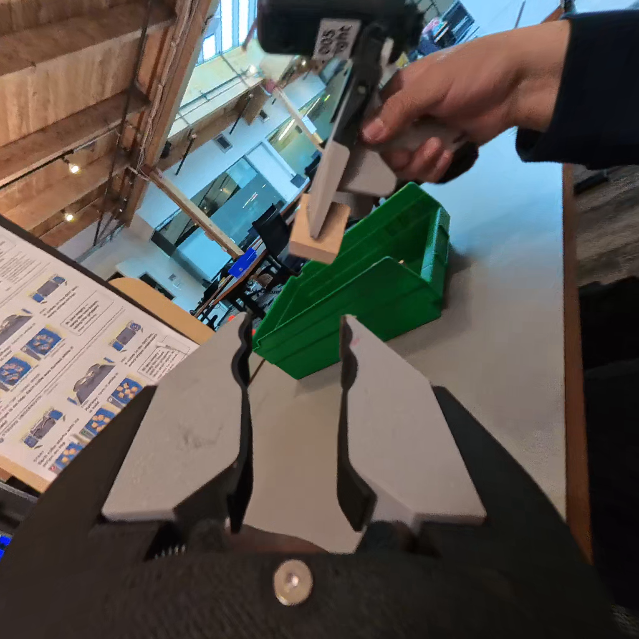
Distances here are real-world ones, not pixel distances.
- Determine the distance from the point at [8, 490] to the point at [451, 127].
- The point at [8, 490] and the point at [451, 127] sit about 186.0 cm from each other.
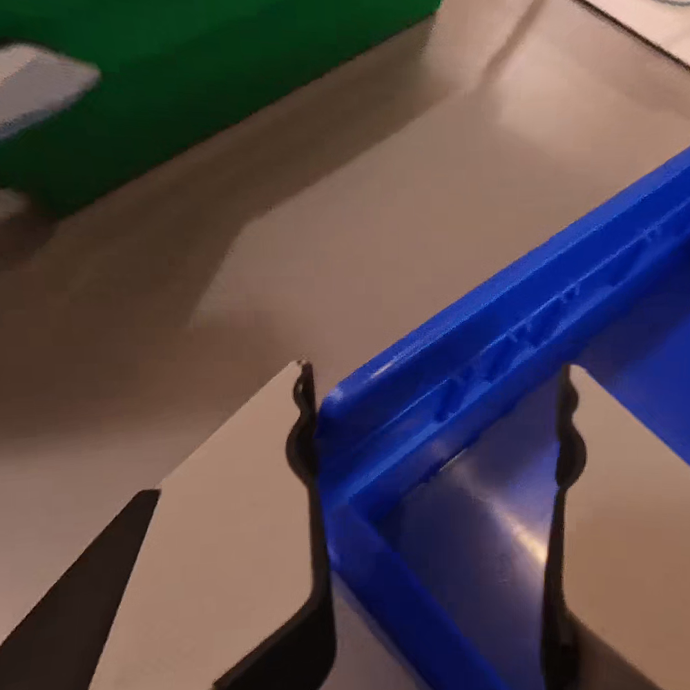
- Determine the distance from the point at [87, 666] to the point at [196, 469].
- The point at [87, 666] and the point at [196, 469] sit about 3.7 cm from each other.
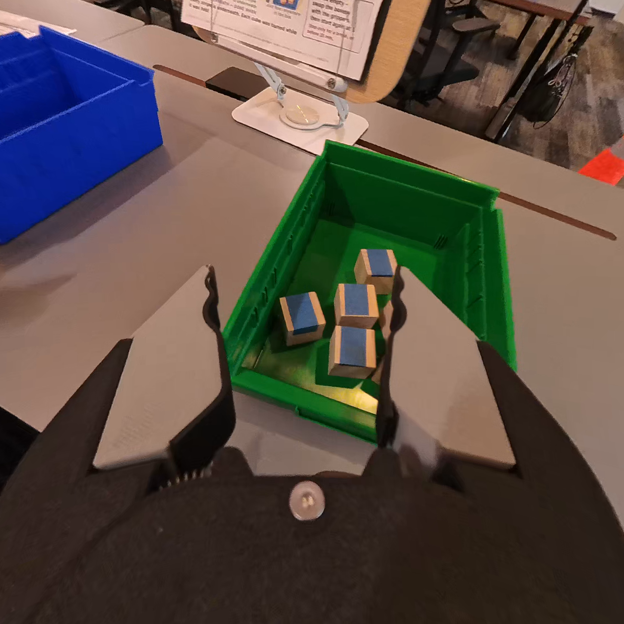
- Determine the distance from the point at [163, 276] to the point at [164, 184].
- The point at [163, 276] and the point at [164, 184] sit about 16.7 cm from each other.
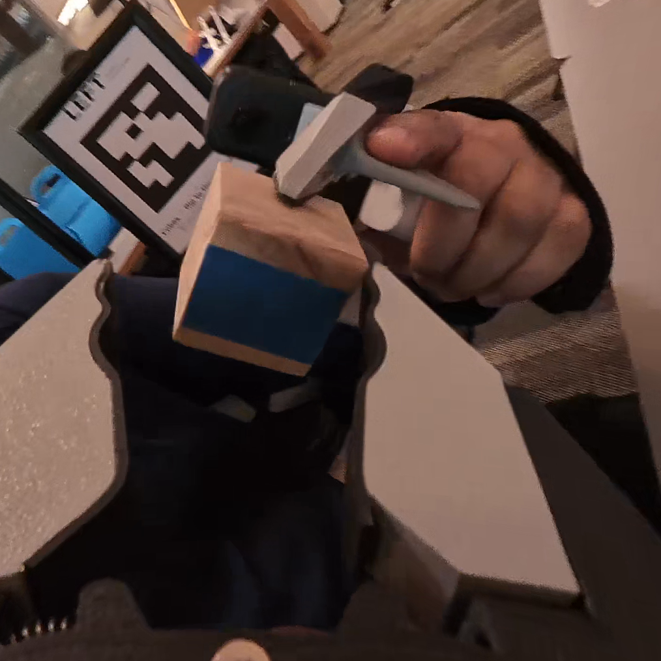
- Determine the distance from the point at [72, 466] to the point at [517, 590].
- The point at [72, 466] and the point at [517, 590] sit about 5.9 cm from each other.
